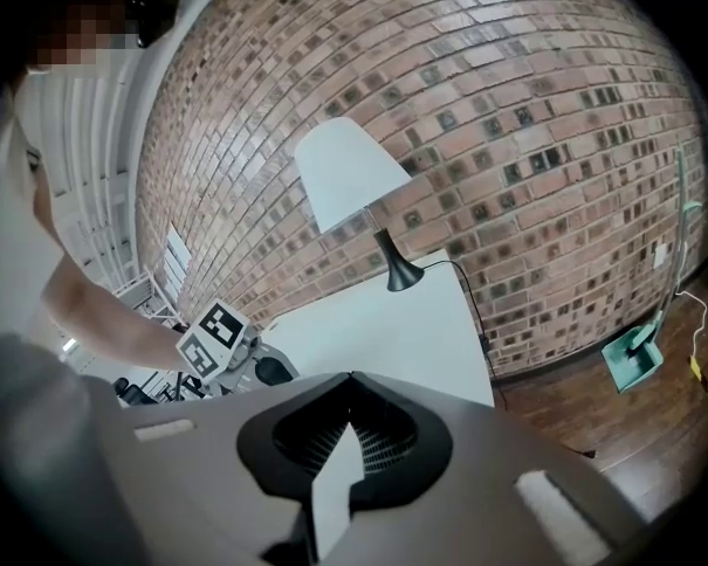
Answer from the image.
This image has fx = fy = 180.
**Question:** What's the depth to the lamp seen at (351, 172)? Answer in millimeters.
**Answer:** 253

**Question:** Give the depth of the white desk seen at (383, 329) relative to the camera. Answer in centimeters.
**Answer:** 30.8

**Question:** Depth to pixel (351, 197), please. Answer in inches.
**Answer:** 10.4

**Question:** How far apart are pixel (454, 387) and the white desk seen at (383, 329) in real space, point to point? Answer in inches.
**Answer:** 6.5

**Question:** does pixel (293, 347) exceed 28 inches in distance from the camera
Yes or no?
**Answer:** No.

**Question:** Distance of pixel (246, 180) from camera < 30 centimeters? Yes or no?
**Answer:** No.

